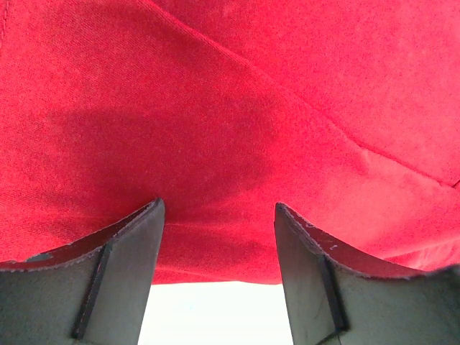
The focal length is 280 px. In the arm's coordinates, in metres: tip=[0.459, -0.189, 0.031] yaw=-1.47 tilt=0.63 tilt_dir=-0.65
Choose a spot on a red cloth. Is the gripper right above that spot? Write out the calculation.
Red cloth: pixel (224, 108)
Going straight down, the gripper lands at: (208, 196)
Gap right in the picture ≈ 0.011 m
Gap up in the picture ≈ 0.049 m
Picture right, in the arm's axes = (cos(yaw), sin(yaw)) = (cos(-1.47), sin(-1.47)) = (0.101, -0.995)
Picture up, in the arm's axes = (-sin(yaw), cos(yaw)) = (0.995, 0.101)
Move = gap right * picture right + gap up * picture up = 0.011 * (0.101, -0.995) + 0.049 * (0.995, 0.101) = (0.050, -0.006) m
Goal = tip + move = (0.459, -0.189) + (0.050, -0.006) = (0.509, -0.195) m
Distance to move = sqrt(0.050^2 + (-0.006)^2) = 0.050 m
Lined up (within 0.02 m)? 0.050 >= 0.02, so no
